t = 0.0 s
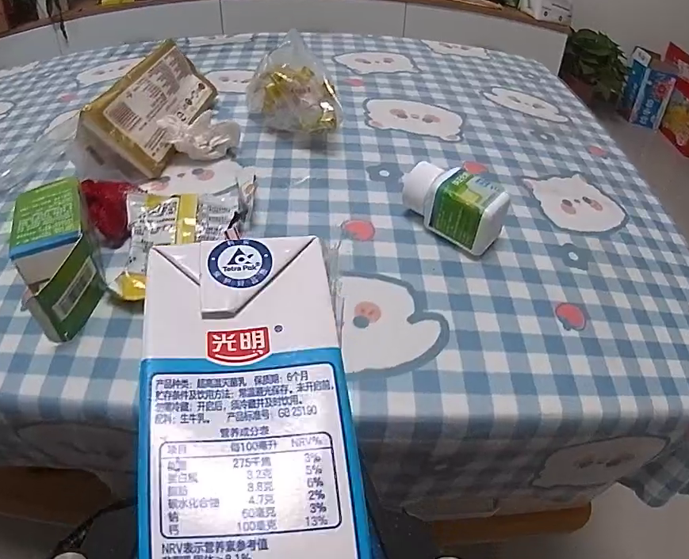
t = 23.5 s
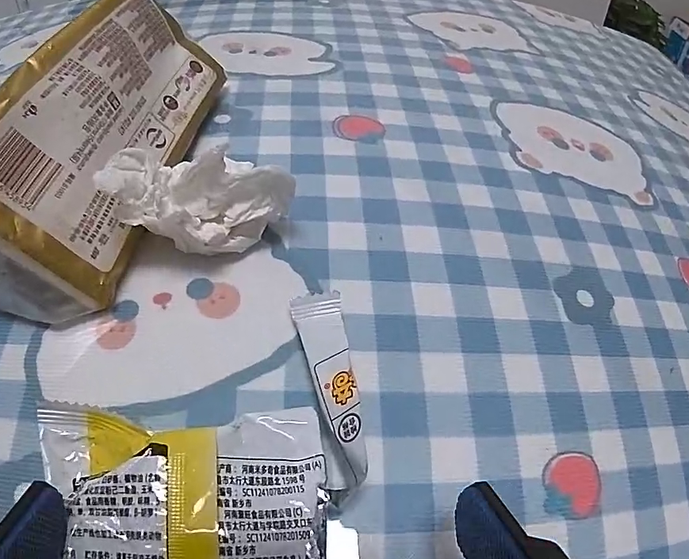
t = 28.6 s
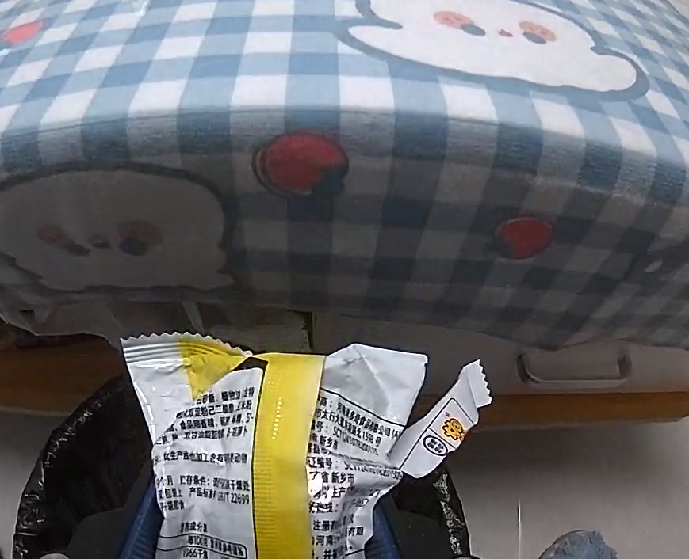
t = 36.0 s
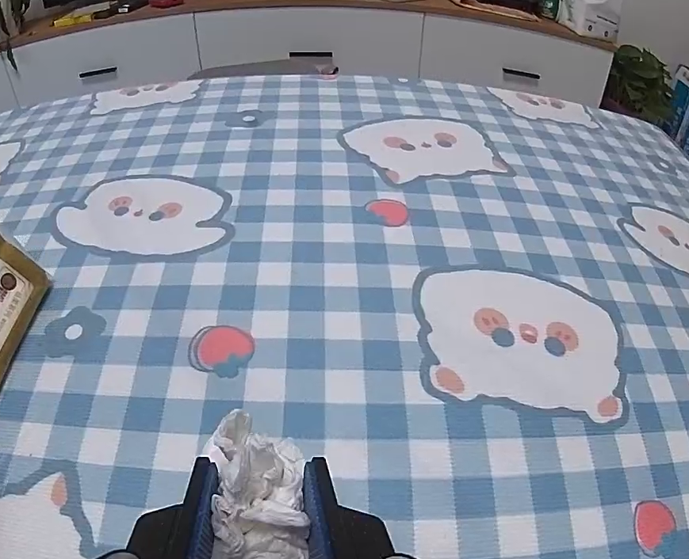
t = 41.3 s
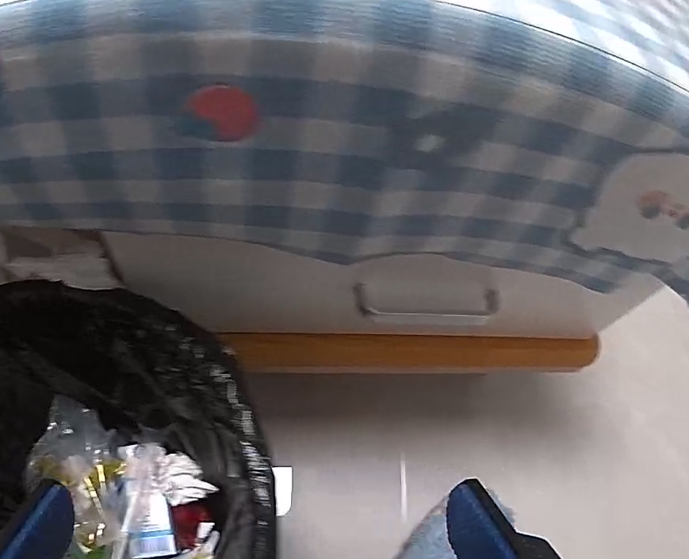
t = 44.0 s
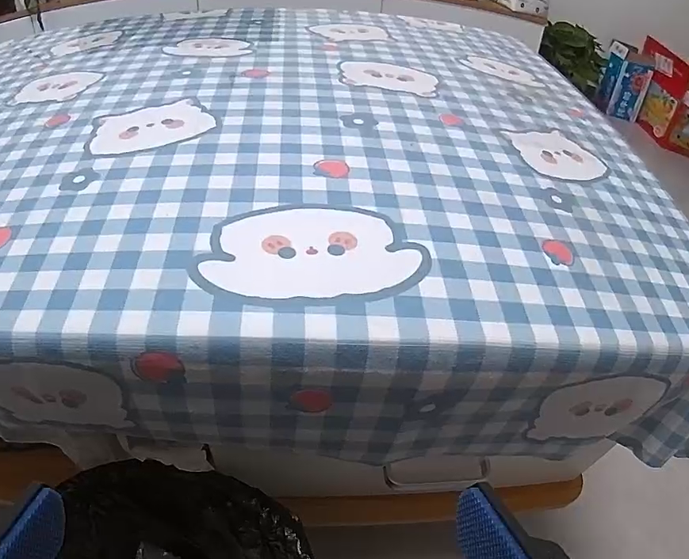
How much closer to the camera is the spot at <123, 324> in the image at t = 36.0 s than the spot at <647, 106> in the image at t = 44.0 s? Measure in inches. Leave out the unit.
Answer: 61.8
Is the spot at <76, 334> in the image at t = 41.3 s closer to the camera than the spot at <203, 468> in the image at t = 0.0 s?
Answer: No
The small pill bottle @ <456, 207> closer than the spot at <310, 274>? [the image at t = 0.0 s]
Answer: No
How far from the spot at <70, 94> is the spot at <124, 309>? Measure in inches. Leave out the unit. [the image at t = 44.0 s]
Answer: 12.4
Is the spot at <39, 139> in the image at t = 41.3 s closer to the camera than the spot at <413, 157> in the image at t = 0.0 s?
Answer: Yes
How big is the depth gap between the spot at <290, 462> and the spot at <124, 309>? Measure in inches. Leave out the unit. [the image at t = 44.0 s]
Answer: 6.6
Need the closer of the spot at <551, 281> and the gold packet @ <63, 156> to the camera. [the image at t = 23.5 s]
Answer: gold packet @ <63, 156>
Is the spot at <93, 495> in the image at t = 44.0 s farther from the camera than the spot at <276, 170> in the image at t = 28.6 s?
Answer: Yes
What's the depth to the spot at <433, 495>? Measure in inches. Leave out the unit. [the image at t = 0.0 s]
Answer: 12.3
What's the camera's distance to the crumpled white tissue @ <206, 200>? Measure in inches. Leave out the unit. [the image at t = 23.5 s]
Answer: 6.4
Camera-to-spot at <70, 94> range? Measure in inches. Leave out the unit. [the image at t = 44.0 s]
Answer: 16.0
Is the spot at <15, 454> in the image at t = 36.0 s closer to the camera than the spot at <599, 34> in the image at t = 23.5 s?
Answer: Yes
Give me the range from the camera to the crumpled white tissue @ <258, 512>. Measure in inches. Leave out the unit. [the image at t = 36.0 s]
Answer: 4.6
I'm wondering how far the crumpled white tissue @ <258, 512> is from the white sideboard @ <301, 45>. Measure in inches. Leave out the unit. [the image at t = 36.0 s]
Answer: 48.8
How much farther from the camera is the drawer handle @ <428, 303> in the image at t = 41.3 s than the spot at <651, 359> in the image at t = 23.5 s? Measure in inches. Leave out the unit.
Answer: 6.0
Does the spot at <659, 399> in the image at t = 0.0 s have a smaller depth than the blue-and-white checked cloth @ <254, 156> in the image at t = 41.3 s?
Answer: No
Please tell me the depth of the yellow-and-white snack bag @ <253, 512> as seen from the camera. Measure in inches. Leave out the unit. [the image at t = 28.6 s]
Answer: 3.5
